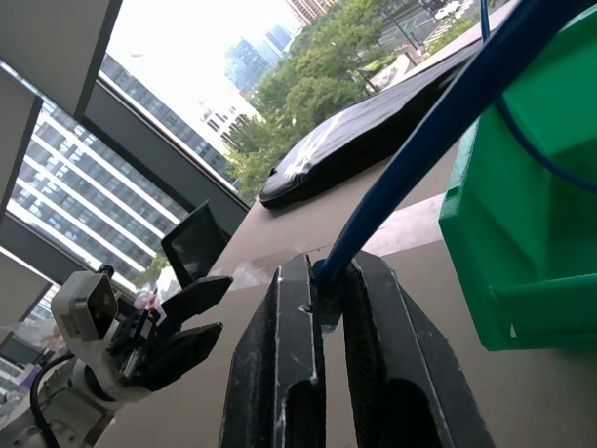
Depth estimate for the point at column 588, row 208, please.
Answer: 0.220m
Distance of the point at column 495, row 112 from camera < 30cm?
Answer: yes
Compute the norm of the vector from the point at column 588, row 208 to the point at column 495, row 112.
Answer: 0.075m
